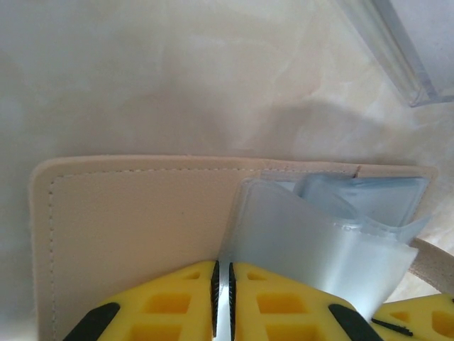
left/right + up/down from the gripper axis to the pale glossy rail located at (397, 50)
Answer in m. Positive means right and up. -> (0.055, 0.068)
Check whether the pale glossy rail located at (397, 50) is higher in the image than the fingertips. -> yes
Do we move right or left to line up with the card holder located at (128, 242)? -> left
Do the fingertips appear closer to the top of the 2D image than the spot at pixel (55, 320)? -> yes
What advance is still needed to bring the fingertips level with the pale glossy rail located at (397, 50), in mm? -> 27
